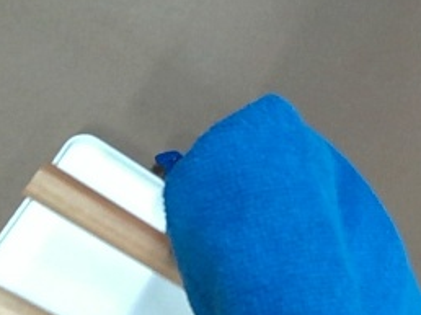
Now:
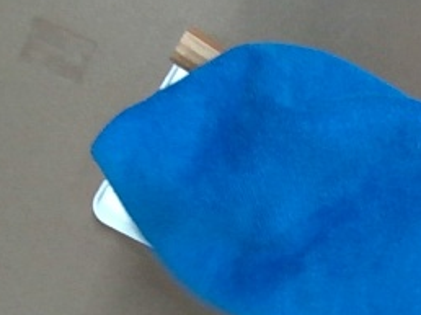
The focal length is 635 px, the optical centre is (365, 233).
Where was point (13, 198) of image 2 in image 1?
out of view
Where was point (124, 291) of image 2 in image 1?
out of view
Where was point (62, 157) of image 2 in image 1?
out of view
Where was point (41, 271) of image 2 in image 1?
out of view
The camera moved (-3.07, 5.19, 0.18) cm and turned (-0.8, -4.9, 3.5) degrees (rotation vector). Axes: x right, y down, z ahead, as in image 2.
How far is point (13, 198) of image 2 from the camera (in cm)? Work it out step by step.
Match in image 1: out of view, so can't triangulate
Depth by eye ≈ 30.2 cm
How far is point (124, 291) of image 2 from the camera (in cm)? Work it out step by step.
Match in image 1: out of view, so can't triangulate
Depth by eye ≈ 32.2 cm
